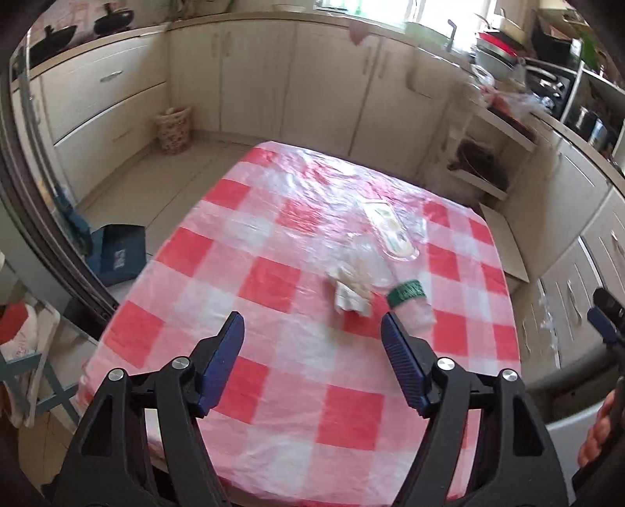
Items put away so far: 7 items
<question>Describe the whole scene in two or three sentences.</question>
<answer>A table with a red and white checkered cover stands in a kitchen, holding a clear bottle with a green label, a clear plastic item and a crumpled whitish piece. Pale cabinets curve around the room, with pans and dishes on the counters and a small bin on the tiled floor. Black gripper jaws with blue pads extend into the view from the bottom.</answer>
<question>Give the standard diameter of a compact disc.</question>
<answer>12 centimeters</answer>
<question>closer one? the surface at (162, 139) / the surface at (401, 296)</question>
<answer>surface at (401, 296)</answer>
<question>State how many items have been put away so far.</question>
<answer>7 items</answer>
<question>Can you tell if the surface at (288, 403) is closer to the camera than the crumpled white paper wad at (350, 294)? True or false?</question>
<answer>True.</answer>
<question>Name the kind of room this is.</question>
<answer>A kitchen</answer>
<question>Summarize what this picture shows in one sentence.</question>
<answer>A gripper with two dark jaws reaches over a table with a checkered cloth, where a clear bottle and some crumpled litter lie in a kitchen.</answer>
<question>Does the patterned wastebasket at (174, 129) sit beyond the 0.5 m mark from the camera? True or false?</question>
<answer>True.</answer>
